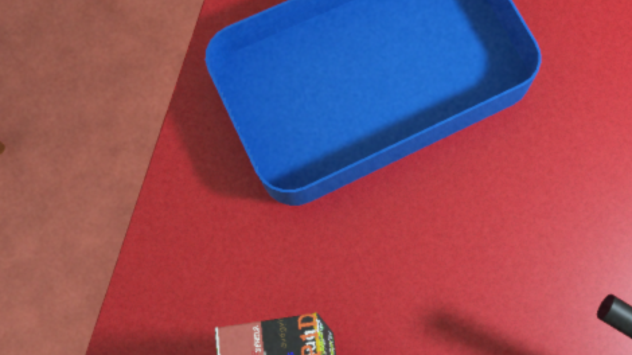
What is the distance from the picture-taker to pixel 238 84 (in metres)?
0.775

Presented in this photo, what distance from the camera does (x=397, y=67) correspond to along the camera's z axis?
769 millimetres

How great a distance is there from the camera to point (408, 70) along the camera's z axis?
0.767m

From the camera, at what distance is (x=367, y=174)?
0.745 meters

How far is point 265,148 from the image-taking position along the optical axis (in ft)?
2.484

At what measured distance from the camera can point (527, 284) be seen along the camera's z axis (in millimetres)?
711

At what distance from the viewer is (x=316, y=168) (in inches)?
29.48
